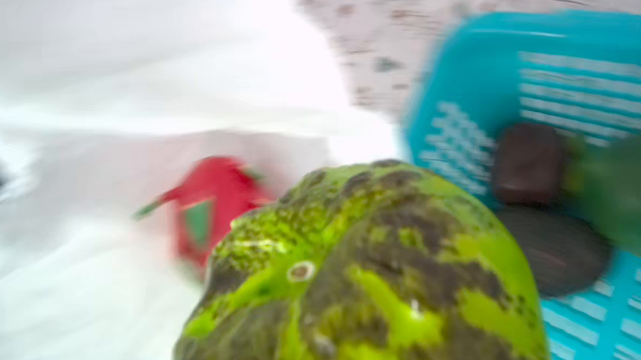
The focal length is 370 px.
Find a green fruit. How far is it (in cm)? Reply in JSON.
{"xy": [361, 329], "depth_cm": 5.5}
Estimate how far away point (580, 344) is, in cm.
23.9
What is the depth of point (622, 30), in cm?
18.4
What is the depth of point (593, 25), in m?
0.192
